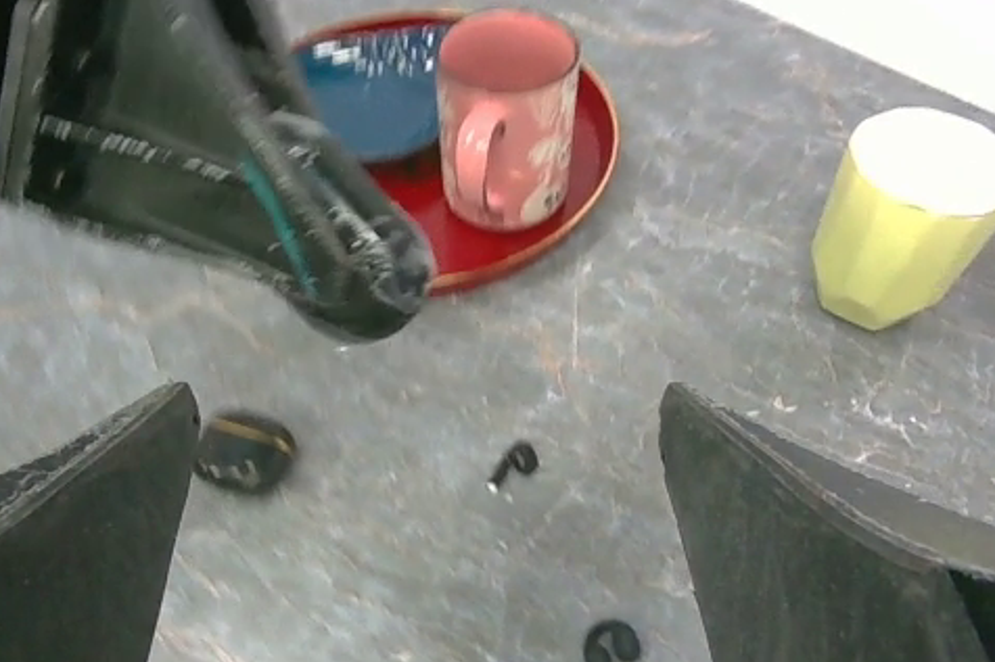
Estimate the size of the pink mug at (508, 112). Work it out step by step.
True span ≈ 14.0 cm
Edges: (508, 9), (508, 230)
Apparent span = 230 - 9 = 221 px
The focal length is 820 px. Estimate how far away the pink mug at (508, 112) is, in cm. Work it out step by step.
Distance = focal length × true span / apparent span = 820 × 14.0 / 221 = 51.9 cm
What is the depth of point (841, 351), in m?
0.483
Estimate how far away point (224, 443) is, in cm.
44.1
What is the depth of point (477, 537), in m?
0.423
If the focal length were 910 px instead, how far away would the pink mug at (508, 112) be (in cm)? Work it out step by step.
Distance = focal length × true span / apparent span = 910 × 14.0 / 221 = 57.6 cm
